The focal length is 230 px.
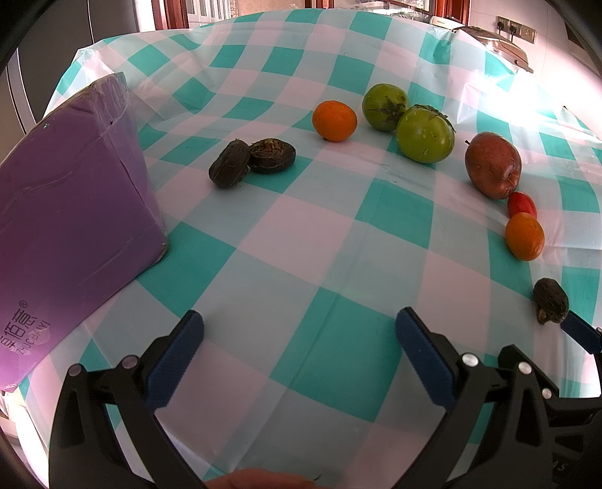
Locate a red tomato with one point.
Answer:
(520,204)

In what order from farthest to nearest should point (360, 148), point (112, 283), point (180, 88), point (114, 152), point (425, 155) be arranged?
1. point (180, 88)
2. point (360, 148)
3. point (425, 155)
4. point (112, 283)
5. point (114, 152)

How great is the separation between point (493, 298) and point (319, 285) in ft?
0.433

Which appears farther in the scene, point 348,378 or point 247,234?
point 247,234

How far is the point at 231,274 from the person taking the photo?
0.142m

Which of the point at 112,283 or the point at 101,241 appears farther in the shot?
the point at 112,283

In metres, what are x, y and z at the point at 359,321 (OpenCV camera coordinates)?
(0.033, 0.041, 0.123)

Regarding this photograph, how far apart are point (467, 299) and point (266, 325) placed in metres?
0.132

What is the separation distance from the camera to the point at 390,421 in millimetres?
88

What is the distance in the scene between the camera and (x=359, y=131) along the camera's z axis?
0.826 ft

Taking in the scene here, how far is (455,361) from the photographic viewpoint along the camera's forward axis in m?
0.064

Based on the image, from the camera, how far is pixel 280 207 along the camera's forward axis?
0.175 meters

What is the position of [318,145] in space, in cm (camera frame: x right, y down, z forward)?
(1.9, -11.1, 23.1)

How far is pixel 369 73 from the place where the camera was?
0.858 feet

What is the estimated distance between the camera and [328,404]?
9.7 cm

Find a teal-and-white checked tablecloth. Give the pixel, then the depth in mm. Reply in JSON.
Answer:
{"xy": [301, 233], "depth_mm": 160}

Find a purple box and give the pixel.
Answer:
[67,222]

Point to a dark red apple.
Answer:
(493, 165)

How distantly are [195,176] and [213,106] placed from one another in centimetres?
19.5

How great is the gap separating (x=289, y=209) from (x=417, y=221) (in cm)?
10.1

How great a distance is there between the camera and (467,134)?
233 mm
